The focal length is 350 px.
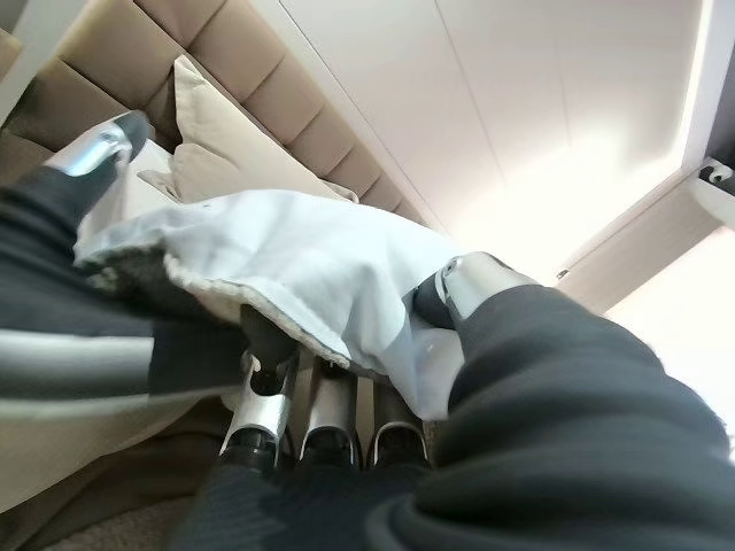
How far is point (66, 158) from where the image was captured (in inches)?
5.71

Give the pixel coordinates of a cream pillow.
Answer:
(218,138)

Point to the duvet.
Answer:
(298,260)

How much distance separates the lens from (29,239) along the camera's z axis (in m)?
0.125

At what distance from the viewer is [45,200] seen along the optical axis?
0.132 m

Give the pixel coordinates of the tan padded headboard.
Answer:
(173,35)

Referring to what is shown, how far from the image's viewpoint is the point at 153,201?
628mm
